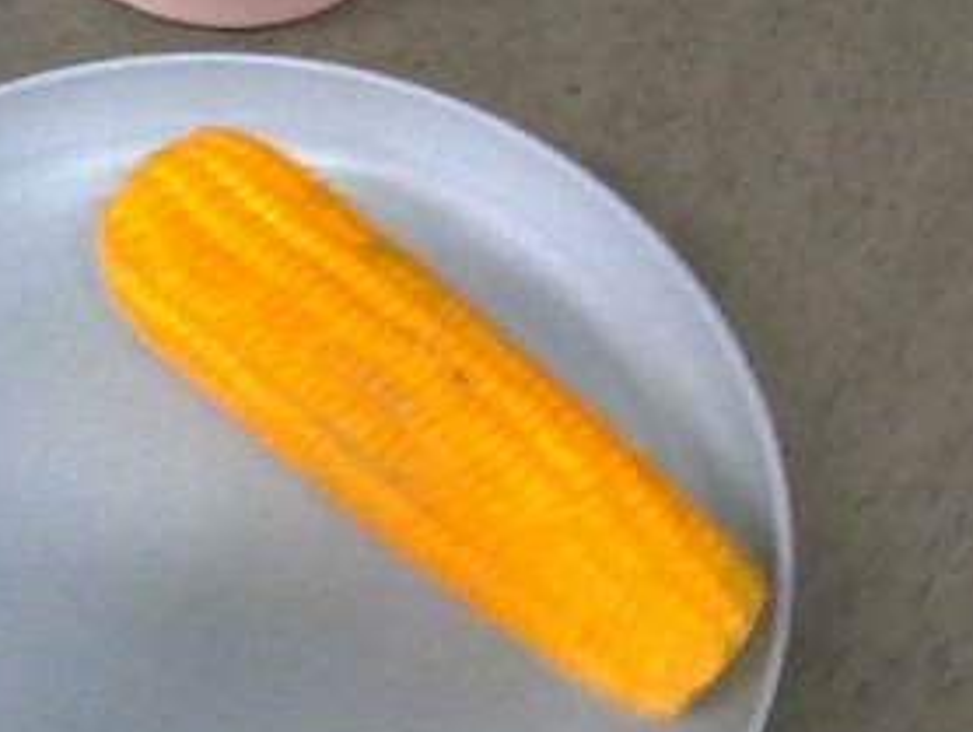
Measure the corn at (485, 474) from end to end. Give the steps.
Physical size ≈ 15.0 cm
Opposite edges: (134, 175), (715, 670)
Size in the image = √((715 - 134)² + (670 - 175)²) = 763 px
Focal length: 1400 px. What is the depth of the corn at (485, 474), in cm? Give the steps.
Distance from the camera = focal length · physical size / size in the image = 1400 · 15.0 / 763 = 27.5 cm
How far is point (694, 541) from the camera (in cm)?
26.3
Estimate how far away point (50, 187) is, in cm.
31.5
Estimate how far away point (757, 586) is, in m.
0.27
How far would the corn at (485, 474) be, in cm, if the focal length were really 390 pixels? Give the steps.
Distance from the camera = focal length · physical size / size in the image = 390 · 15.0 / 763 = 7.7 cm
